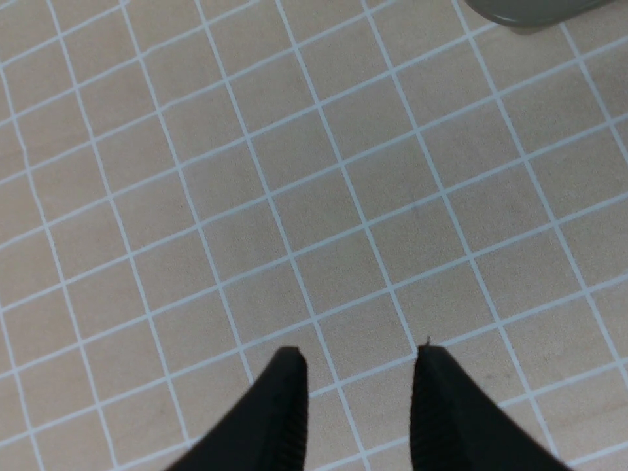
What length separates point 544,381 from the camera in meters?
0.305

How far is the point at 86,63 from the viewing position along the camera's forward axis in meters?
0.397

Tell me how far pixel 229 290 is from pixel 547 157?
0.646 ft

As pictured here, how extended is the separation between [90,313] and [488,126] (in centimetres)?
26.4

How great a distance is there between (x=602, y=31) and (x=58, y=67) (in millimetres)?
336

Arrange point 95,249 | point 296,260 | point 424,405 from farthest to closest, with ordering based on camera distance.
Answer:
point 95,249, point 296,260, point 424,405

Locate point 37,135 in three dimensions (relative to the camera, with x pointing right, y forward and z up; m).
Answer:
(-0.180, 0.400, 0.065)

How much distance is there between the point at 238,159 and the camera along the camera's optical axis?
1.191 ft

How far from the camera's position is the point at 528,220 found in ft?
1.039

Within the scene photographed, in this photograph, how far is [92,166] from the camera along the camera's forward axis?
38.7cm

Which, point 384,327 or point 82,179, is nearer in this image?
point 384,327

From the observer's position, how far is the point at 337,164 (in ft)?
1.139

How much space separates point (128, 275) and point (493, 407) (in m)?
0.315

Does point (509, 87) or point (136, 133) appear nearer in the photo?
point (509, 87)

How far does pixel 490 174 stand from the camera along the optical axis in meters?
0.325

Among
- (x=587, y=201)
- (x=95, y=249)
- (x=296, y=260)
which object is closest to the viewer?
(x=587, y=201)

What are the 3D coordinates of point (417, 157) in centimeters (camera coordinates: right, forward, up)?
(5.9, 33.6, 4.5)

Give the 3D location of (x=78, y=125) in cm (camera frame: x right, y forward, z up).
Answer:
(-15.1, 39.3, 7.1)

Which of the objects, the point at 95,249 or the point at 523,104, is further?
the point at 95,249

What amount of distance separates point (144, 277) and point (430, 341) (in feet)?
0.581

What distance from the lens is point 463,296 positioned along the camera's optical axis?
1.050ft

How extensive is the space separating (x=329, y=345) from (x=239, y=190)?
0.108m

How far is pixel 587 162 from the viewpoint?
1.027 ft
